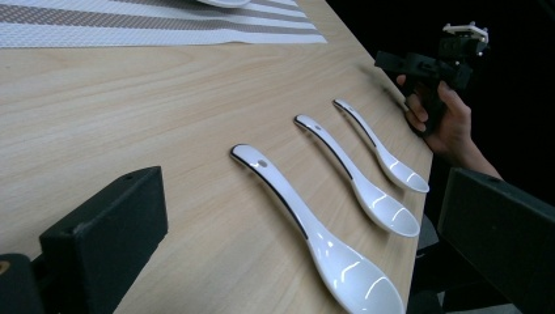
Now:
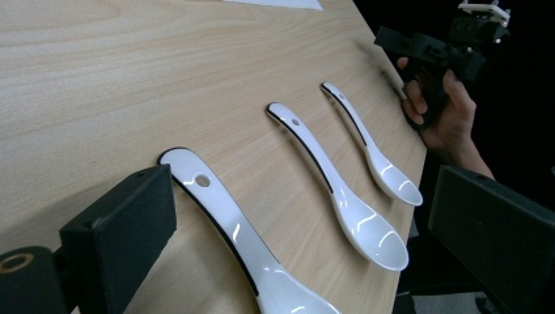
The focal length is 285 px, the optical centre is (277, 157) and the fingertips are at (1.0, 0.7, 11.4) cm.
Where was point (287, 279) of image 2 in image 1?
[327, 234]
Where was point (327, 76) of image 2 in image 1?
[338, 94]
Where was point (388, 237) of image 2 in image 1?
[400, 213]
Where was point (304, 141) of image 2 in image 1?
[326, 141]
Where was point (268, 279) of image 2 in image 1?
[315, 231]
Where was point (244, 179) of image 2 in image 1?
[286, 168]
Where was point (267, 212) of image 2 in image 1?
[305, 191]
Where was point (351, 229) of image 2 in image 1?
[369, 206]
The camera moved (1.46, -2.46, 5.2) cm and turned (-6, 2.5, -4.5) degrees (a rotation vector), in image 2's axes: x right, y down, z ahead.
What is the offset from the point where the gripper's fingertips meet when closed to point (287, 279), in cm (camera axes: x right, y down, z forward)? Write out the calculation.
Same point in image 1: (327, 234)
Lens distortion: small
Corrected for the turn = (327, 234) rotated by (6, -2.5, 4.5) degrees = (308, 205)
Parallax in y = 205 - 279 = -74 px
Pixels from centre = 205 - 157 = 48 px
Depth = (focal length * move down - pixels from centre * move ahead) / parallax = (285 * (-2.46) - 48 * 5.2) / (-74) = (-701.1 - 249.6) / (-74) = -950.7 / (-74) = 12.8 cm
Right of the camera = (x - centre x) * depth / focal length = (287 - 277) * 12.8 / 285 = 0.4 cm
Down from the camera = (y - centre y) * depth / focal length = (279 - 157) * 12.8 / 285 = 5.5 cm
Offset = (right, down, depth) - fingertips = (0.4, 5.5, 12.8) - (1.0, 0.7, 11.4) = (-0.6, 4.8, 1.4) cm
Is that point where the fingertips would close? no
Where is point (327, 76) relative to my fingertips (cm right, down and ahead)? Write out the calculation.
Same point in image 1: (338, 94)
Lens distortion: small
Corrected for the turn = (338, 94) rotated by (6, -2.5, 4.5) degrees = (333, 67)
Parallax in y = 67 - 76 = -9 px, too small to triangulate
Depth by eye ~ 27.8 cm
Right of the camera = (x - centre x) * depth / focal length = (327 - 277) * 27.8 / 285 = 4.9 cm
Down from the camera = (y - centre y) * depth / focal length = (76 - 157) * 27.8 / 285 = -7.9 cm
Offset = (right, down, depth) - fingertips = (4.9, -7.9, 27.8) - (1.0, 0.7, 11.4) = (3.9, -8.6, 16.4) cm
Is that point where the fingertips would close? no
